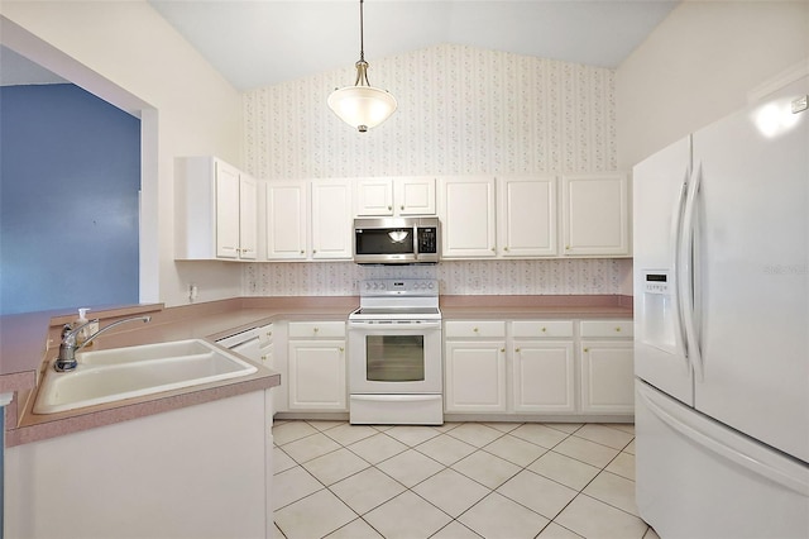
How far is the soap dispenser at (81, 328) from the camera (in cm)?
154.1
